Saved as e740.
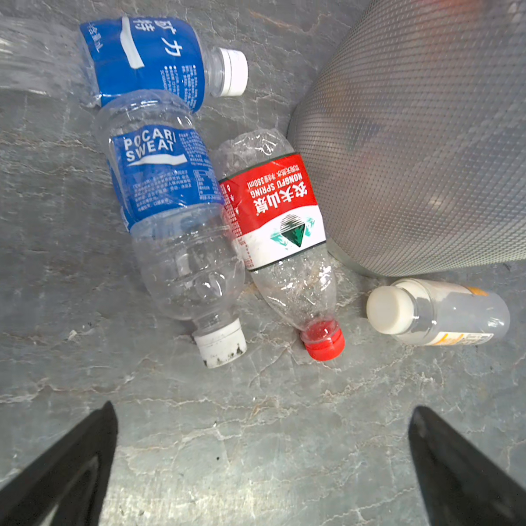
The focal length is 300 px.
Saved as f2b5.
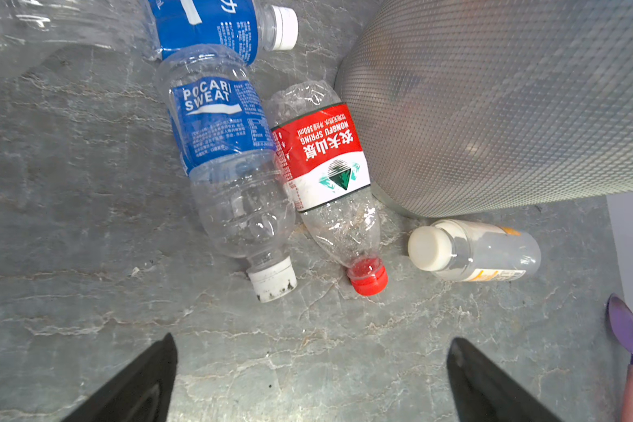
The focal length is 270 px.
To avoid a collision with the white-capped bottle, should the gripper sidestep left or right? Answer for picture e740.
left

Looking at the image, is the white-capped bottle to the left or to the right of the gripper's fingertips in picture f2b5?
right

